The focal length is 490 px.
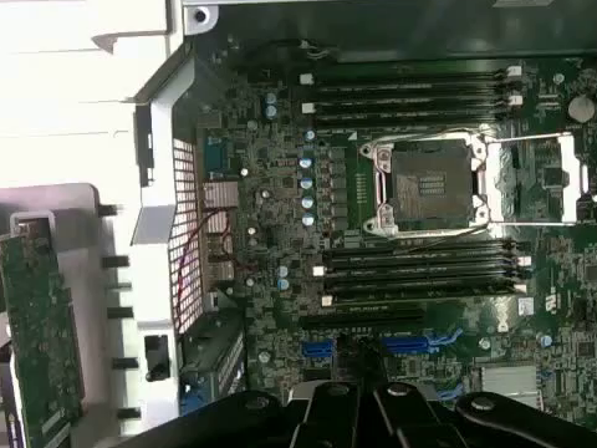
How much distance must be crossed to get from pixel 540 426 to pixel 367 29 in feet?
0.740

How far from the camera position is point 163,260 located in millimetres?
213

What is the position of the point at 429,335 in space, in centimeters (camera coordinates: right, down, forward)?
(9.7, 8.2, 35.9)

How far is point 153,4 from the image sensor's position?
206mm

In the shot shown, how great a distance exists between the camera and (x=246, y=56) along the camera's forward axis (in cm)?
30.9

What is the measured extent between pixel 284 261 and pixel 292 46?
5.95 inches

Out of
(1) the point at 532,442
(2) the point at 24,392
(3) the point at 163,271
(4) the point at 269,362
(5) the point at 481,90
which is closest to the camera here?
(1) the point at 532,442

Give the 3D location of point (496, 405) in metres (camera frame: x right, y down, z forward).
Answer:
(0.041, 0.038, 0.100)

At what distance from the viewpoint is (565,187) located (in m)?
0.305

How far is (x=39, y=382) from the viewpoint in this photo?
32.7 centimetres

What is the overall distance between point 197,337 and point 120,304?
0.123m

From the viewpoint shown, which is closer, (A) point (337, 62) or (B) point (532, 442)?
(B) point (532, 442)

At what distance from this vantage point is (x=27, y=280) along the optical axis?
0.322 meters

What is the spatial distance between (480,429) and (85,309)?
0.354m

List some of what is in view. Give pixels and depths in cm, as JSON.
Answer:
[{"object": "green card", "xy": [42, 335], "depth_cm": 33.3}]

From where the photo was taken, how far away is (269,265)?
36.3 cm

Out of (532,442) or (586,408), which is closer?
(532,442)

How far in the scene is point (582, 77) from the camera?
34.2 centimetres
